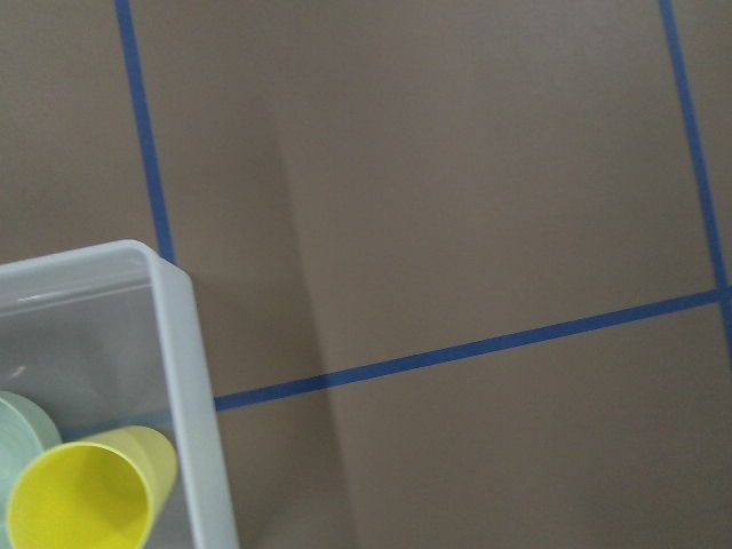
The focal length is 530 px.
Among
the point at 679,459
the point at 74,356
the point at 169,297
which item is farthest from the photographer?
the point at 679,459

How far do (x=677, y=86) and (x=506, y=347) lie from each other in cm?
23.9

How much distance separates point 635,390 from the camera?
0.394 metres

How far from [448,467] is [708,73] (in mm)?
357

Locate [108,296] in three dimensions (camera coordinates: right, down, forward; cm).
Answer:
(-17.9, 1.3, 36.8)

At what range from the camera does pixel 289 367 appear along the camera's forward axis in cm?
37.7

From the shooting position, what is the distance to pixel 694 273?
0.400 metres

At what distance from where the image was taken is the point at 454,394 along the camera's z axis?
384 millimetres

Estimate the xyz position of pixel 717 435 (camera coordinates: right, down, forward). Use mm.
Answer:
(264, 118, 398)

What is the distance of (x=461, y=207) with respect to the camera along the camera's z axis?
0.389m

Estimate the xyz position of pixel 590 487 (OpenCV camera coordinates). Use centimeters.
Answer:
(16.4, 15.4, 39.0)

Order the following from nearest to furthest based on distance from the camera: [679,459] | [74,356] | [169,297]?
[169,297] < [74,356] < [679,459]

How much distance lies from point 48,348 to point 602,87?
0.441 m

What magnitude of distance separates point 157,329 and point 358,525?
0.648 feet

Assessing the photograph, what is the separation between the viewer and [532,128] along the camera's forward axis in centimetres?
39.5

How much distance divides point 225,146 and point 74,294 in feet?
0.478

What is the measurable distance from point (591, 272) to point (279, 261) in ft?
0.753

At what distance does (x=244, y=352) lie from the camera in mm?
375

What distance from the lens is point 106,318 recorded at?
0.368 meters

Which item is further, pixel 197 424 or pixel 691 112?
pixel 691 112

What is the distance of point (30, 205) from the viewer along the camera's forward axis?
367mm

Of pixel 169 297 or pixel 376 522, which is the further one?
pixel 376 522
